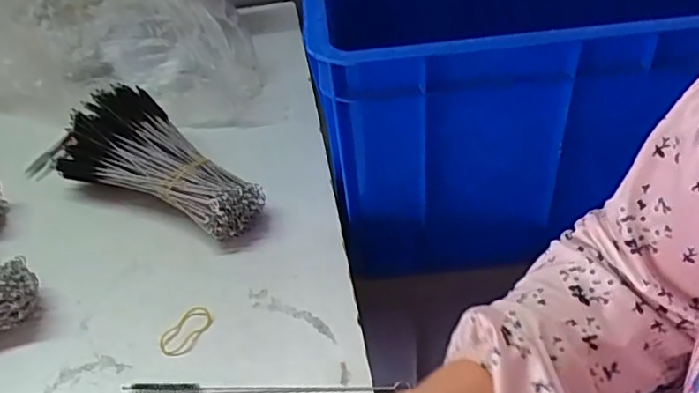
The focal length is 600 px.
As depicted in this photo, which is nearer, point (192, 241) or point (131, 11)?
point (192, 241)

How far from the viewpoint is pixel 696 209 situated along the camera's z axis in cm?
26.6

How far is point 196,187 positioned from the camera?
1.702 feet

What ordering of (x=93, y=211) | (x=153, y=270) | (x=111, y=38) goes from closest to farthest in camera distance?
(x=153, y=270), (x=93, y=211), (x=111, y=38)

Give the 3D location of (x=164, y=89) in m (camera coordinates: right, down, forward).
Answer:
(-0.201, -0.117, 0.656)

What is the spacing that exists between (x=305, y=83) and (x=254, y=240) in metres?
0.272

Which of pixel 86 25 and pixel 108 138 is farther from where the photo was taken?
pixel 86 25

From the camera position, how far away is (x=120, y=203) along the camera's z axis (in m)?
0.574

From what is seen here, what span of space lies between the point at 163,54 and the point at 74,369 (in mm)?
360

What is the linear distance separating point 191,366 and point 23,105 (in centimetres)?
44.1

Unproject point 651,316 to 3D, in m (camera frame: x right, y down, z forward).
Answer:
(0.154, 0.061, 0.307)

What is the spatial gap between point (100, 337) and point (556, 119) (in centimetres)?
38.8

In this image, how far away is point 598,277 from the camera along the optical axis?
0.316m

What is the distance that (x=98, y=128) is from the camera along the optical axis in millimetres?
561

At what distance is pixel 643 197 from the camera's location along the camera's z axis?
0.959ft

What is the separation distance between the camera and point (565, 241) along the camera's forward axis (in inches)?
13.77

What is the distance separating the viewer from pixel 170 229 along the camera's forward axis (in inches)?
21.39

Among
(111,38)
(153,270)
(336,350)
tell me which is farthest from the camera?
(111,38)

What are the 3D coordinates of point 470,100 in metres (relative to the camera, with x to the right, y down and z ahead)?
(0.091, -0.072, 0.452)

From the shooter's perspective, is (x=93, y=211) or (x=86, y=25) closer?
(x=93, y=211)

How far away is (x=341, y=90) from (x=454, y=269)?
0.219 m

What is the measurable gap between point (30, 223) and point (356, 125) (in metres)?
0.326

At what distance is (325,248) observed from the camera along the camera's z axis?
508 mm
